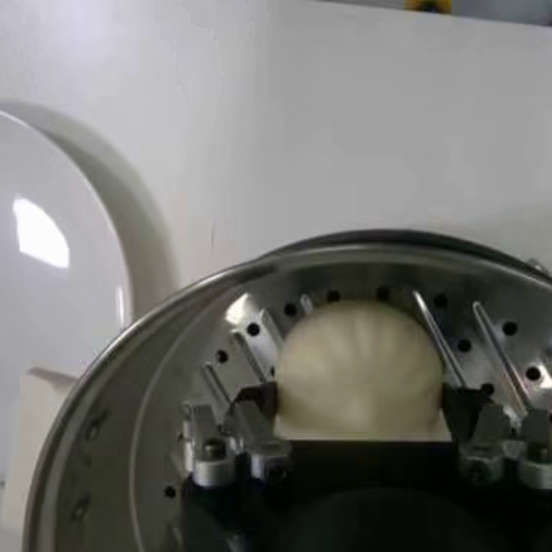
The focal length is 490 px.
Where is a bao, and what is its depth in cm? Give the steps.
Location: (357, 369)
Endpoints: (275, 370), (443, 370)
Span in pixels = 443 - 275 = 168 px
True span ≈ 8.3 cm
Depth = focal length × true span / span in pixels = 490 × 8.3 / 168 = 24.2 cm
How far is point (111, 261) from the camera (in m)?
0.399
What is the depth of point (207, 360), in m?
0.263
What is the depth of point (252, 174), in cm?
39.0
